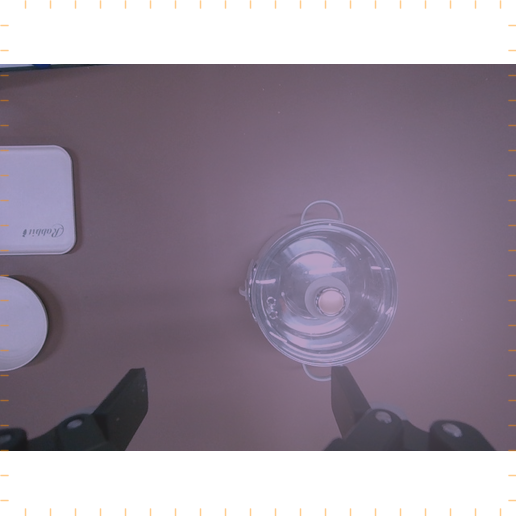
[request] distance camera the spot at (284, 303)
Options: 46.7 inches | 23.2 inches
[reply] 23.2 inches
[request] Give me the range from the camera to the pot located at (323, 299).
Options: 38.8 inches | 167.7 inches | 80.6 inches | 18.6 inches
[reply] 18.6 inches
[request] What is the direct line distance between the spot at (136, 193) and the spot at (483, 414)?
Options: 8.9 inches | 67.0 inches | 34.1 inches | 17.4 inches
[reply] 34.1 inches
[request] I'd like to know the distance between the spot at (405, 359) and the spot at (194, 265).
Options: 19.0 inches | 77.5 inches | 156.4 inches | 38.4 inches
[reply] 19.0 inches
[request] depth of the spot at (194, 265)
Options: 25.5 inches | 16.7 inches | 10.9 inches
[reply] 25.5 inches
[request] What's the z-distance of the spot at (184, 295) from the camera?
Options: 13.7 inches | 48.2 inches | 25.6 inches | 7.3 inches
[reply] 25.6 inches
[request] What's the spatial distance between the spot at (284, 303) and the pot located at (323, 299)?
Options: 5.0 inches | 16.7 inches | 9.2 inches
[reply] 5.0 inches
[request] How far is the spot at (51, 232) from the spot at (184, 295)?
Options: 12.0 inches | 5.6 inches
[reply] 12.0 inches
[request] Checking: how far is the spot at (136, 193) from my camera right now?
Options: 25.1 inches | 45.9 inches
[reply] 25.1 inches
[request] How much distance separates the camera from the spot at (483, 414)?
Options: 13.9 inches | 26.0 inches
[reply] 26.0 inches
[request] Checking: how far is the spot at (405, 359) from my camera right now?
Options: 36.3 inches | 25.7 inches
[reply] 25.7 inches
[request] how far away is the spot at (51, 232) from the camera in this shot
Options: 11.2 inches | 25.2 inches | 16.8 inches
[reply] 25.2 inches
